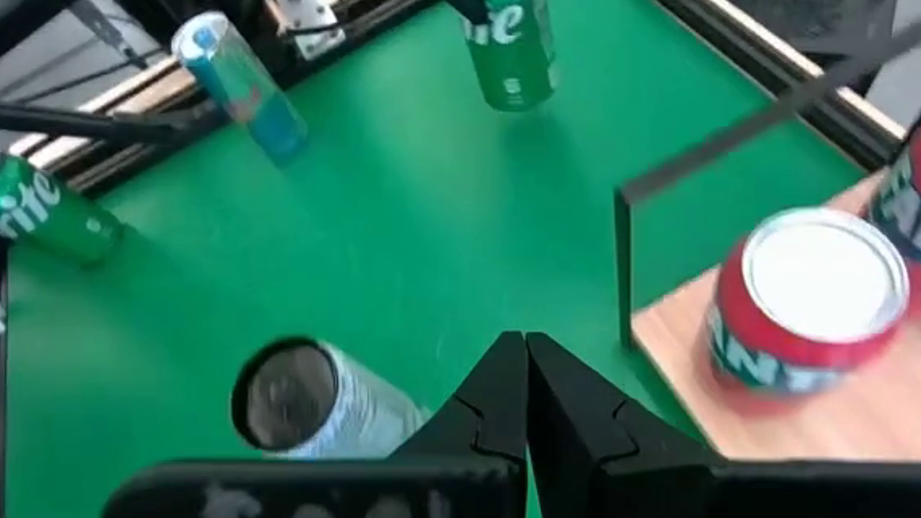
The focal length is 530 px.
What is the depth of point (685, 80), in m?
0.461
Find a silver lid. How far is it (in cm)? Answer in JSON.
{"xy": [823, 267], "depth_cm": 19.7}
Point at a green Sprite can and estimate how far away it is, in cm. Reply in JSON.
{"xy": [510, 42], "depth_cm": 38.0}
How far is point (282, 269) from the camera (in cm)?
47.3
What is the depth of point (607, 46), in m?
0.503
